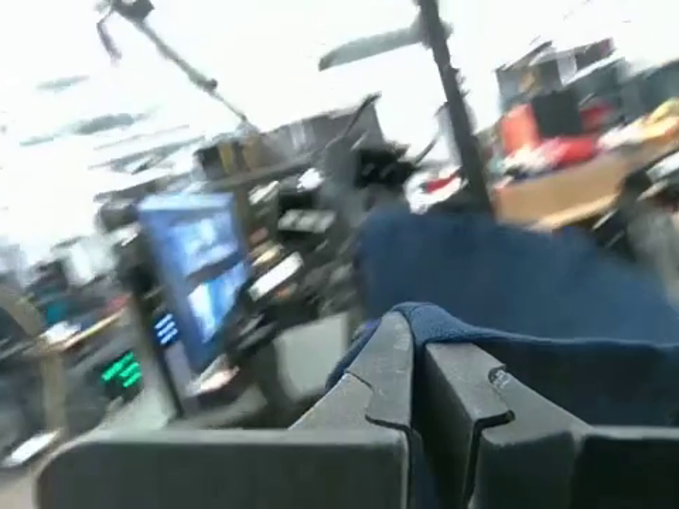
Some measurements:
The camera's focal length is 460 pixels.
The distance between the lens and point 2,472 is 4.13 m.
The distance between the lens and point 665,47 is 3.24 m.
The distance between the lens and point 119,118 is 4.11 m.
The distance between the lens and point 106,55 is 4.01 m.
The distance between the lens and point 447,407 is 0.07 m.
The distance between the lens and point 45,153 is 4.11 m.
